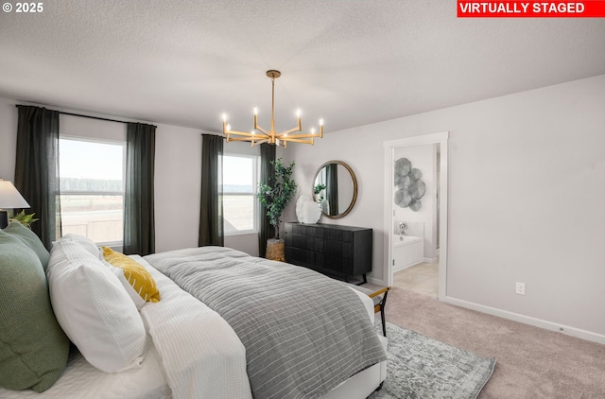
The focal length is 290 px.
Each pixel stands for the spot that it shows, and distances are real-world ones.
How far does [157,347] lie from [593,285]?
144 inches

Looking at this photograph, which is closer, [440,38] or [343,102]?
[440,38]

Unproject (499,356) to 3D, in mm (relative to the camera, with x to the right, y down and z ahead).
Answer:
(1667, 1331, 2430)

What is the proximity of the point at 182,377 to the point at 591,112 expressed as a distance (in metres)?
3.85

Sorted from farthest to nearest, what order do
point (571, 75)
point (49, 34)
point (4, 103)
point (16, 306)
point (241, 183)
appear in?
point (241, 183) > point (4, 103) > point (571, 75) > point (49, 34) > point (16, 306)

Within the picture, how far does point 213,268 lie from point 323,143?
3475 mm

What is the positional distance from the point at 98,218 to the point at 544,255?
17.9 feet

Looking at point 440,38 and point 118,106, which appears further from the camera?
point 118,106

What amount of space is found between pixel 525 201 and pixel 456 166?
81 cm

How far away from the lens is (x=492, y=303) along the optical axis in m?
3.30

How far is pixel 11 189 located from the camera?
2738mm

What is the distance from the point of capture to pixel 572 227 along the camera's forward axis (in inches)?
110

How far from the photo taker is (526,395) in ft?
6.43

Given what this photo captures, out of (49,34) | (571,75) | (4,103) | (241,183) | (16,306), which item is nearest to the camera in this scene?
(16,306)

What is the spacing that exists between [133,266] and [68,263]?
0.43m

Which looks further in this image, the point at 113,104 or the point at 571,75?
the point at 113,104

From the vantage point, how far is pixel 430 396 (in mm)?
1927

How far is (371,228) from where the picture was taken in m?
4.53

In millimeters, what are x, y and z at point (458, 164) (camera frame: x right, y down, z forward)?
(1932, -438, 3549)

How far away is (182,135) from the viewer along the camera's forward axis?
4.64m

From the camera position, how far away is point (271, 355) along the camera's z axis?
1.38 metres

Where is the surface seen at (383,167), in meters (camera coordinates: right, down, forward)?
(1.22, -0.48, 4.35)

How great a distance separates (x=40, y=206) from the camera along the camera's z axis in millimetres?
3439
